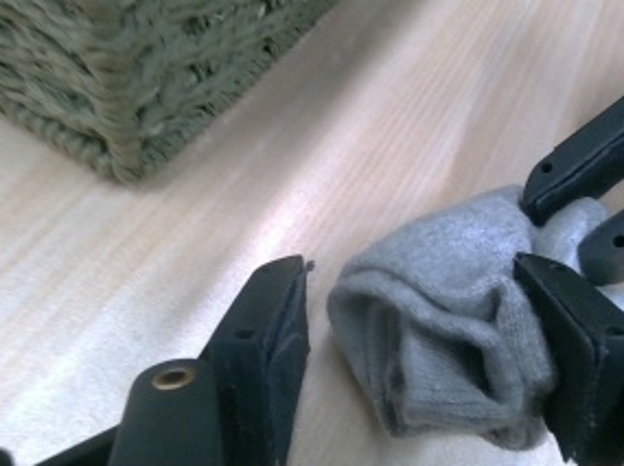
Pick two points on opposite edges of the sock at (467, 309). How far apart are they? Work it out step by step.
True span ≈ 3.8 cm
Endpoints: (340, 273), (542, 331)
Apparent span = √((542 − 340)² + (331 − 273)²) = 210 px
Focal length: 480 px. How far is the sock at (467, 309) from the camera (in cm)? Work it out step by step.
Depth = focal length × true span ÷ apparent span = 480 × 3.8 ÷ 210 = 8.7 cm
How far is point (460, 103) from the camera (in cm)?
16.5
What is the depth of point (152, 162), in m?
0.110
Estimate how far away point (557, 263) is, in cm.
8.9
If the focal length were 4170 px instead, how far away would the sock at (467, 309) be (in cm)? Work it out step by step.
Depth = focal length × true span ÷ apparent span = 4170 × 3.8 ÷ 210 = 75.5 cm
